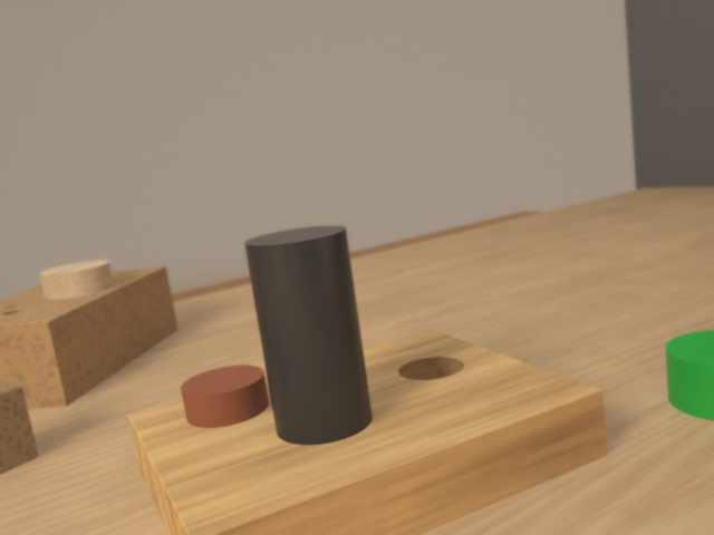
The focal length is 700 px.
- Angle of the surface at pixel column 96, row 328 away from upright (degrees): 0
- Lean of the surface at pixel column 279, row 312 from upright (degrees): 0
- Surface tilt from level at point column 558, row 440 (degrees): 90
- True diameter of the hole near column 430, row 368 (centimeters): 2.6
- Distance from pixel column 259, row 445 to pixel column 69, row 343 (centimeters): 19.1
